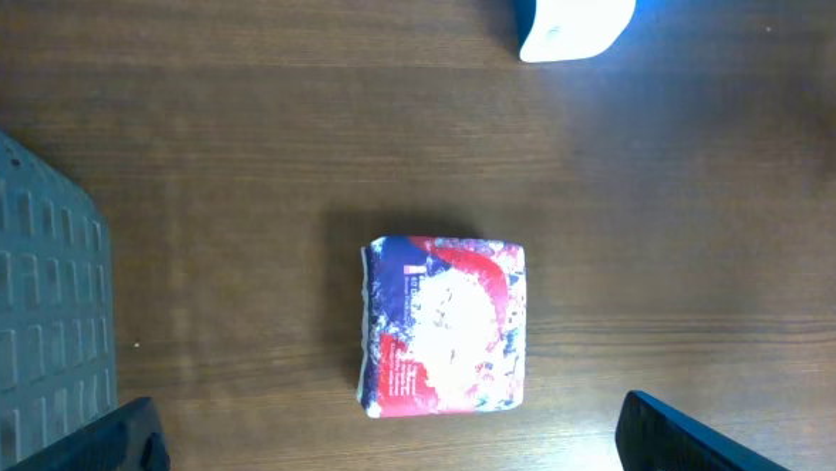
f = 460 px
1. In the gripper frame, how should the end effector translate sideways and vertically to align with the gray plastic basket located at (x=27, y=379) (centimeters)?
18cm left / 8cm down.
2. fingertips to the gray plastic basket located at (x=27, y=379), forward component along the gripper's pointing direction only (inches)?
Around 4in.
